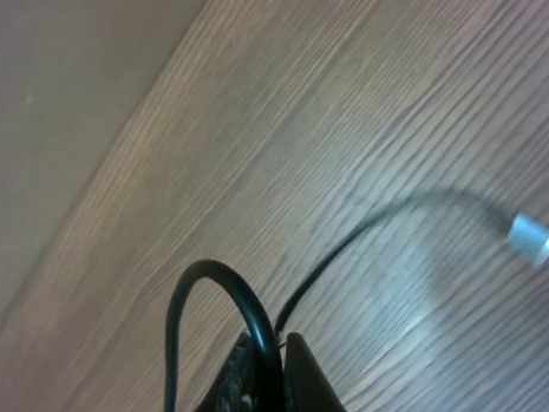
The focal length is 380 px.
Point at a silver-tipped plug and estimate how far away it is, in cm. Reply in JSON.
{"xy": [535, 240], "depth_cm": 28.1}
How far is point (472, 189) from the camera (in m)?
0.301
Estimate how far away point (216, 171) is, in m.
0.401
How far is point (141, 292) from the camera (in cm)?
43.1
